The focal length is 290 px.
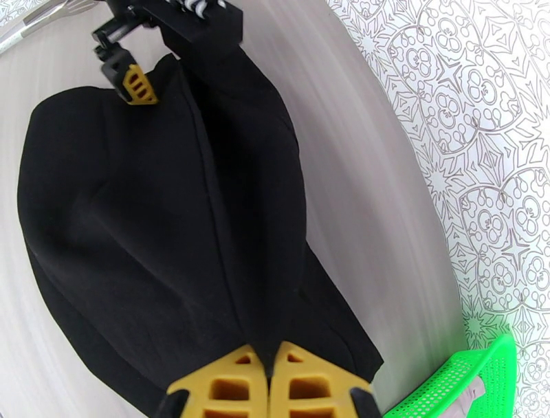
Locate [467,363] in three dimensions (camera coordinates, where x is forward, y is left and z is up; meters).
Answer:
(0.271, -0.259, -0.202)

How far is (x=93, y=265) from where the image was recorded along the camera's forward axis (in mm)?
209

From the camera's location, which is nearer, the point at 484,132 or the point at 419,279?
the point at 484,132

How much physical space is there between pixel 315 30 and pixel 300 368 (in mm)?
441

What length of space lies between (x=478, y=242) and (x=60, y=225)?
1.629 ft

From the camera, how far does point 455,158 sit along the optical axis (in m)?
0.325

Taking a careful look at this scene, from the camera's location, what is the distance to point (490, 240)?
301 mm

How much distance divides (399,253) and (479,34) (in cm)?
29.8

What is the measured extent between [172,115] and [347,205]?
0.211 metres

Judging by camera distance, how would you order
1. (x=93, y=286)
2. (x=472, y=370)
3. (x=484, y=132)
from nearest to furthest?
(x=93, y=286) < (x=472, y=370) < (x=484, y=132)

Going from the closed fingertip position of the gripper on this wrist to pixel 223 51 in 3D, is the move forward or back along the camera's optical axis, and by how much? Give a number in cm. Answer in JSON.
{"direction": "forward", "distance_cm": 7.2}

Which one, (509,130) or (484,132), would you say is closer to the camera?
(509,130)

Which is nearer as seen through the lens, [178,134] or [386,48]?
[178,134]

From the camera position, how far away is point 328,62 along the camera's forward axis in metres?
0.361

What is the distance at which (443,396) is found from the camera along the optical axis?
0.755ft

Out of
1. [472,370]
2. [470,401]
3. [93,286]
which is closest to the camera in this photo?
[93,286]

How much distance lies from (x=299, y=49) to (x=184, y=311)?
1.150 ft

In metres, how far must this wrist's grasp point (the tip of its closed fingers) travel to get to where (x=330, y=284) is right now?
0.206

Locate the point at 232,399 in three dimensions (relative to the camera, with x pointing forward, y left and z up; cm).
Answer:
(7.1, 1.2, -5.5)

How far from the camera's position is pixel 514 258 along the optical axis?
26.5 centimetres

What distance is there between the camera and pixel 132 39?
29.6cm

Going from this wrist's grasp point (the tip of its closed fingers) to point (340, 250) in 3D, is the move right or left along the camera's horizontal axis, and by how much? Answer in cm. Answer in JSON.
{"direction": "right", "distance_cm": 7.2}

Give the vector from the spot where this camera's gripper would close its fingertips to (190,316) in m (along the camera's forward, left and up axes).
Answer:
(0.126, 0.069, -0.035)

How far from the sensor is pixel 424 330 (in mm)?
323

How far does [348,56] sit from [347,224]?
25.2 cm

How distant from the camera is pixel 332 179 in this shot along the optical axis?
0.324 metres

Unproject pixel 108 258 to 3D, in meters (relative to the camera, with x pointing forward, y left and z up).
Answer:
(0.215, 0.140, -0.039)
